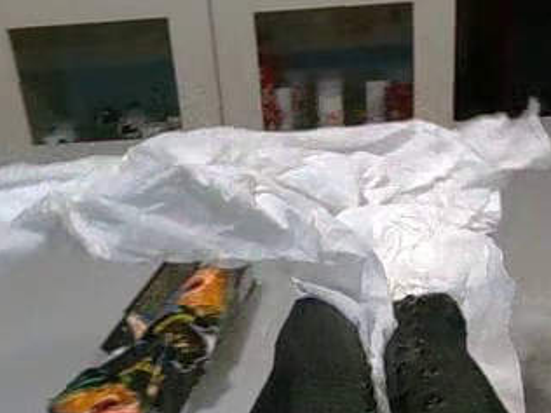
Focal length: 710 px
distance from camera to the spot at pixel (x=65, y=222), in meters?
0.114m
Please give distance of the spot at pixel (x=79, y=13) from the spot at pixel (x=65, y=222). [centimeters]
102.0cm
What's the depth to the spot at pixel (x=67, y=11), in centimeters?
106.1cm
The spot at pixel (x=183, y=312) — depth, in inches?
10.3in
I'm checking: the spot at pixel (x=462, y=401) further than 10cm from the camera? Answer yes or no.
no
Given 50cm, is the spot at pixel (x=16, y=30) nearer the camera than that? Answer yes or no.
no
